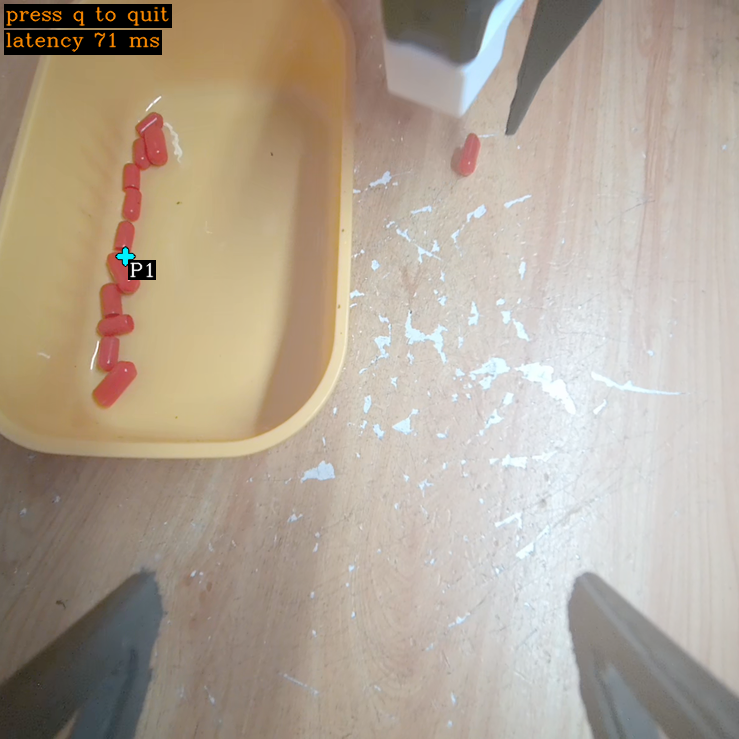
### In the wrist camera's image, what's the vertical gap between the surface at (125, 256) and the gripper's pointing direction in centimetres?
2.6 centimetres up

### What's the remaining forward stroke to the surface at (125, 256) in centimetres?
approx. 19.3 centimetres

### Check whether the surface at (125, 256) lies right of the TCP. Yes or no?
no

